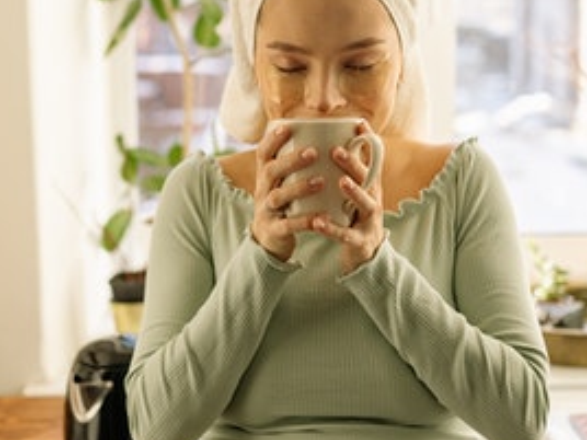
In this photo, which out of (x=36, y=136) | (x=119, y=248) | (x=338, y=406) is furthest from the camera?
(x=119, y=248)

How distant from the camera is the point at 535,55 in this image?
2.82 meters

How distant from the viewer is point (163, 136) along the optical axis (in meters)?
2.79

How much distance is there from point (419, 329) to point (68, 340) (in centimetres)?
131

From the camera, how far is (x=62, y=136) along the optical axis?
8.00ft

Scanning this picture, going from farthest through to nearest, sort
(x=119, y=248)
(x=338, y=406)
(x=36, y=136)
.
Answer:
(x=119, y=248)
(x=36, y=136)
(x=338, y=406)

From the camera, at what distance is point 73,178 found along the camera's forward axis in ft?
8.23

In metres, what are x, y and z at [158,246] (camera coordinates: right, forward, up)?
(-0.12, 1.41, -0.02)

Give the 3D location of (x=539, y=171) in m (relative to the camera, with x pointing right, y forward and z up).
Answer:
(0.44, 2.86, 0.09)

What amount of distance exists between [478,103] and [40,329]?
0.93 meters

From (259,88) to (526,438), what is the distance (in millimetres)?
382

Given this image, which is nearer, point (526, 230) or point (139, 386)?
point (139, 386)

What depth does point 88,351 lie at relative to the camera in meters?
1.91

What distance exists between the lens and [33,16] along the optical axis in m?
2.26

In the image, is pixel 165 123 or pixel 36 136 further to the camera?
pixel 165 123

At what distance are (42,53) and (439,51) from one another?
30.8 inches

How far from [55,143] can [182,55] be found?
0.31m

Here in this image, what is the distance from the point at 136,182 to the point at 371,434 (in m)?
1.39

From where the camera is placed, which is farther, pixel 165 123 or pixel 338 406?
pixel 165 123

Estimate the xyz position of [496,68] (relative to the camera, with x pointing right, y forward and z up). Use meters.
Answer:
(0.36, 2.82, 0.27)

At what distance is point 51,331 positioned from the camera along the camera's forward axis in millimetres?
2377

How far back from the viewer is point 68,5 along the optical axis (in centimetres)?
246

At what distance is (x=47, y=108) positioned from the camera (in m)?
2.34
